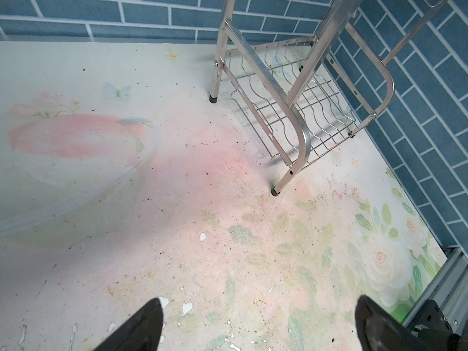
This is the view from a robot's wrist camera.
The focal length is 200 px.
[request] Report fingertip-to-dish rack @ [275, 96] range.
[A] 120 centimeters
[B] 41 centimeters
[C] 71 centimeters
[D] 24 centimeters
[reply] D
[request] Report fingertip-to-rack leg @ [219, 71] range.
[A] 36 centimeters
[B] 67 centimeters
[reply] A
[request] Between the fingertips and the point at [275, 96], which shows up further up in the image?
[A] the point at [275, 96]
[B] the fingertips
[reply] A
